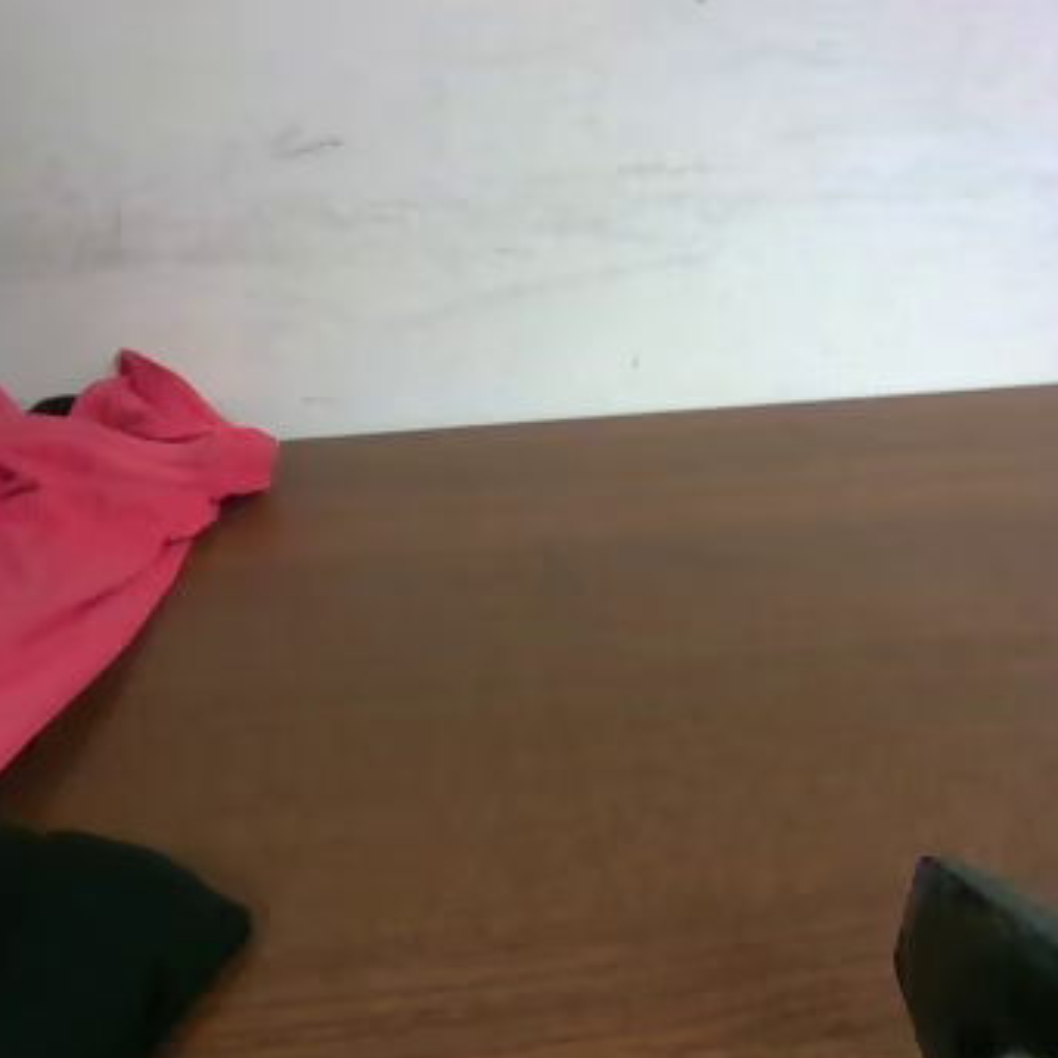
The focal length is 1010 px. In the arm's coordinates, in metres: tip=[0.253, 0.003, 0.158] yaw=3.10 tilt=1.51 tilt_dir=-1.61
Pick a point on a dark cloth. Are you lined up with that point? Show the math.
Dark cloth: at (85, 941)
Where the gripper would land, going straight down: below the image
Error right in the image ≈ -0.103 m
Error up in the image ≈ 0.126 m
Image right, in the arm's axes = (cos(yaw), sin(yaw)) = (cos(3.10), sin(3.10)) = (-0.999, 0.042)
Image up, in the arm's axes = (-sin(yaw), cos(yaw)) = (-0.042, -0.999)
Move = error right × image right + error up × image up = -0.103 × (-0.999, 0.042) + 0.126 × (-0.042, -0.999) = (0.098, -0.130) m
Target = tip + move = (0.253, 0.003) + (0.098, -0.130) = (0.351, -0.127) m
Distance to move = √(0.098² + (-0.130)²) = 0.163 m
Lined up (within 0.02 m)? 0.163 ≥ 0.02, so no
